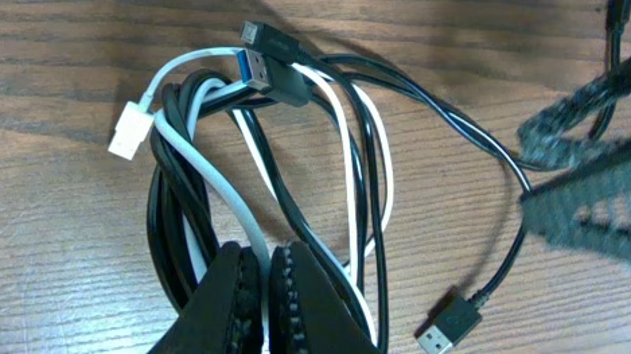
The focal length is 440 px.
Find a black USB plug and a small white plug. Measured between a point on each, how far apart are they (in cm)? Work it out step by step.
Black USB plug: at (459, 318), depth ≈ 22.6 cm
Small white plug: at (133, 125), depth ≈ 20.3 cm
Offset in the image plane ≈ 19.1 cm
Depth offset = 22.6 − 20.3 = 2.3 cm
Distance = √(offset in the image plane² + depth offset²) = √(19.1² + 2.3²) = 19.2 cm
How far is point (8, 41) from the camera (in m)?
0.20
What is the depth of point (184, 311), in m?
0.06
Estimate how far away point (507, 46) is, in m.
0.26
